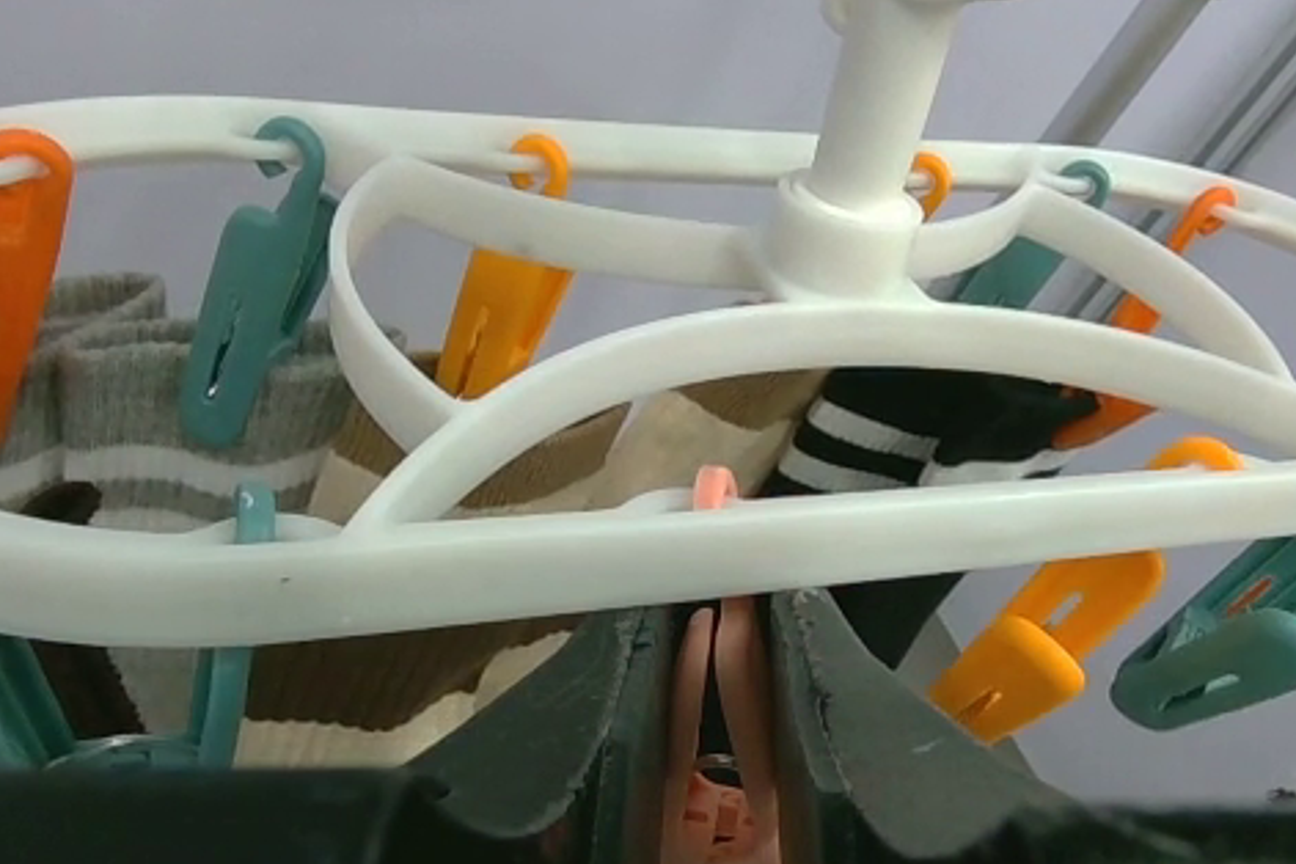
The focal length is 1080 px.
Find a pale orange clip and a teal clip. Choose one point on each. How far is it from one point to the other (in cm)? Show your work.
Pale orange clip: pixel (4, 240), depth: about 15.6 cm
Teal clip: pixel (268, 276), depth: about 17.1 cm
Gap across the image: about 3.3 cm
Depth gap = 17.1 - 15.6 = 1.5 cm
Straight-line distance = sqrt(gap across the image^2 + depth gap^2) = sqrt(3.3^2 + 1.5^2) = 3.6 cm
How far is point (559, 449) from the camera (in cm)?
15.3
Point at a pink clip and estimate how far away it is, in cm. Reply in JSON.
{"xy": [719, 832], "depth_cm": 13.1}
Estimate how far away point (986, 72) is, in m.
0.675
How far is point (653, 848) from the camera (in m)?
0.101
